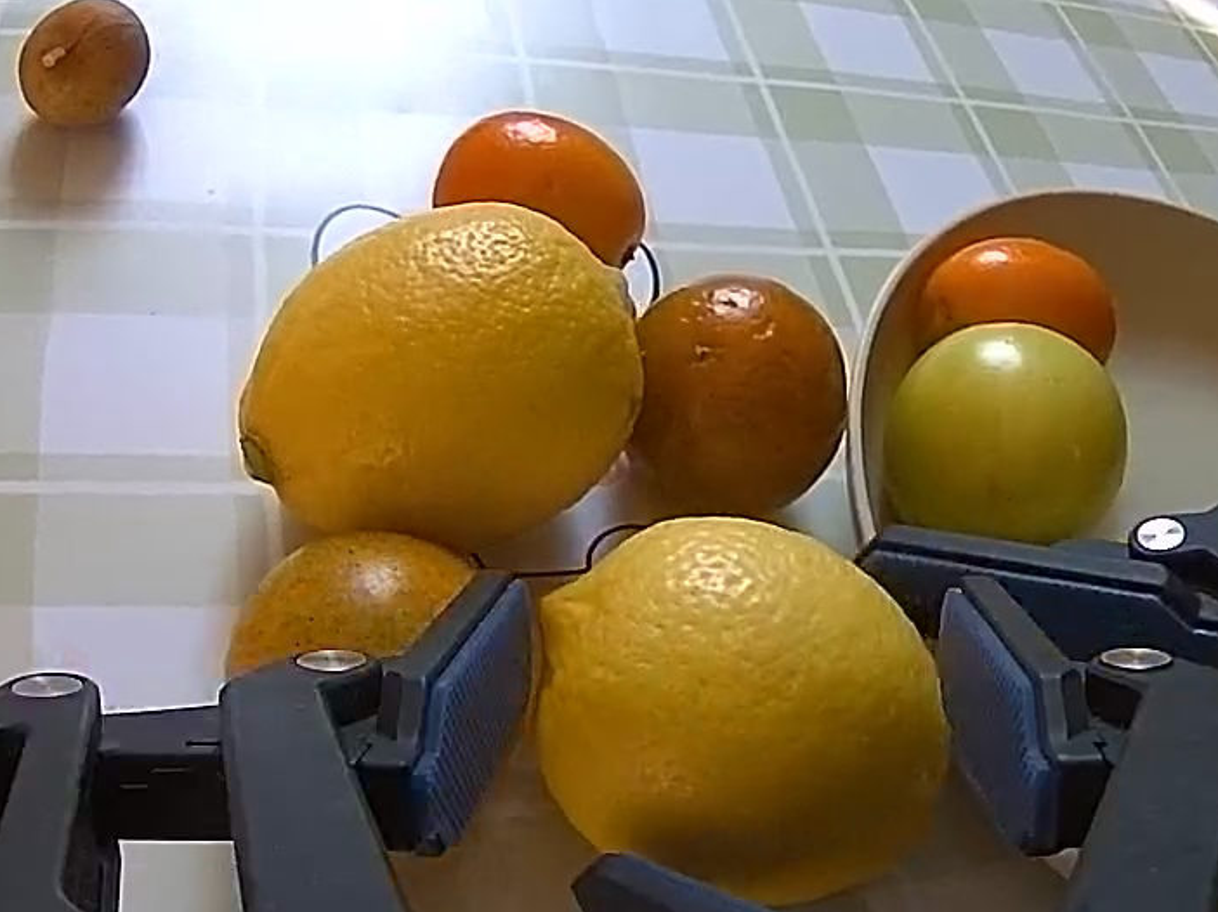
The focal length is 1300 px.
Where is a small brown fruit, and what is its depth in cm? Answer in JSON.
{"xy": [87, 51], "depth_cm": 23.4}
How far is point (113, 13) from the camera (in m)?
0.239
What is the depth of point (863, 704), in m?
0.138
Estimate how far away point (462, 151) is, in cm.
24.5
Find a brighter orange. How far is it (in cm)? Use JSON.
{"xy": [1003, 278], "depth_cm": 25.8}
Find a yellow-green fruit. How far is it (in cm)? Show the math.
Position in the image: (445, 387)
Opposite edges: (259, 349), (639, 396)
Size in the image = √((639 - 259)² + (396 - 349)²) = 383 px
Real size ≈ 5.9 cm
Depth = focal length · real size / size in the image = 1300 · 5.9 / 383 = 20.0 cm
